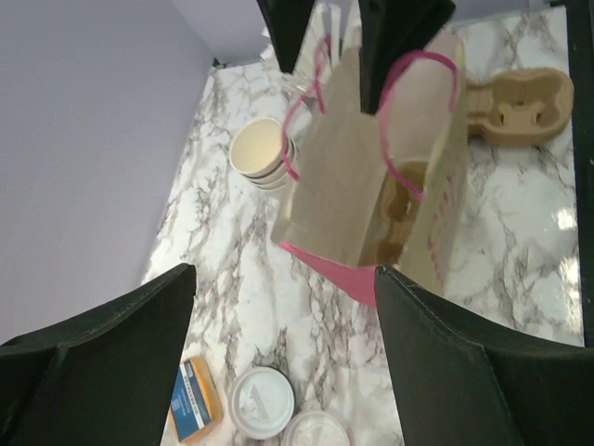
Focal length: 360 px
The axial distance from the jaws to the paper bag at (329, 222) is 18.0 centimetres.
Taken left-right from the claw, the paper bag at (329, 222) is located 3.9 centimetres right.
